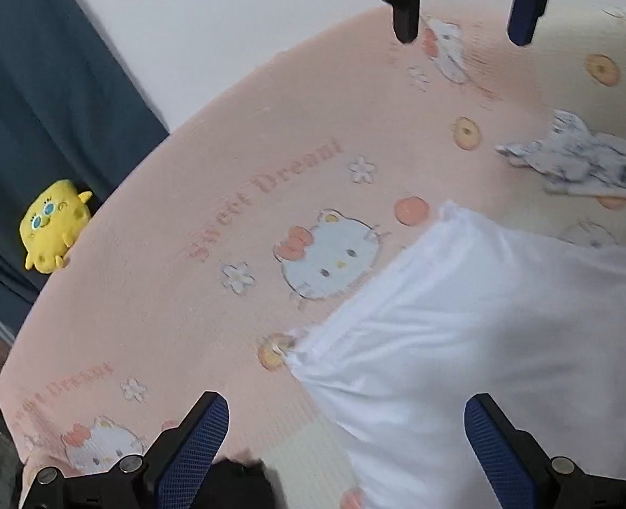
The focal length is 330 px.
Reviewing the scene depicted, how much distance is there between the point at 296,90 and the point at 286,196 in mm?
205

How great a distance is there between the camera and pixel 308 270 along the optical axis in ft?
1.872

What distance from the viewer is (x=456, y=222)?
47.8 centimetres

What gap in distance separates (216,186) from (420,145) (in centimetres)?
38.6

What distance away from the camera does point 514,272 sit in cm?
33.8

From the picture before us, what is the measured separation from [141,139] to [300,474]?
78.9 cm

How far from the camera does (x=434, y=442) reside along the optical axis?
0.834ft

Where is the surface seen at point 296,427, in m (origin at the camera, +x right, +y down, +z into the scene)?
(-0.025, 0.223, 0.386)

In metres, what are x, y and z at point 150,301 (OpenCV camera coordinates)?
(-0.308, 0.079, 0.562)

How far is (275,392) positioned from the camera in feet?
1.540

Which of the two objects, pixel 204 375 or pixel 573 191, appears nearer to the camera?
pixel 573 191

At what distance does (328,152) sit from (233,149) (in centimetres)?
17.2

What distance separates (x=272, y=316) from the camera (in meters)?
0.570

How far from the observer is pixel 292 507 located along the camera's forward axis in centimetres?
29.1

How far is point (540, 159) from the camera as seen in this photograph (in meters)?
0.445

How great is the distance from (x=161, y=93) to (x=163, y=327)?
1.827ft

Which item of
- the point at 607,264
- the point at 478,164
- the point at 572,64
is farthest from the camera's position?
the point at 478,164

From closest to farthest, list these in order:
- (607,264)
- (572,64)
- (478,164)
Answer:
(607,264), (572,64), (478,164)

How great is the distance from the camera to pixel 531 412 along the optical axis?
211mm

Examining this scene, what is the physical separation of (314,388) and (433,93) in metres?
0.588

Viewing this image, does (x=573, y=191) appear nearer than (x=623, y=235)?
No

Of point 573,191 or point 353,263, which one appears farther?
point 353,263

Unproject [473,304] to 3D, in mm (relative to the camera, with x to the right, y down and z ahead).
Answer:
(186, 55, 348)
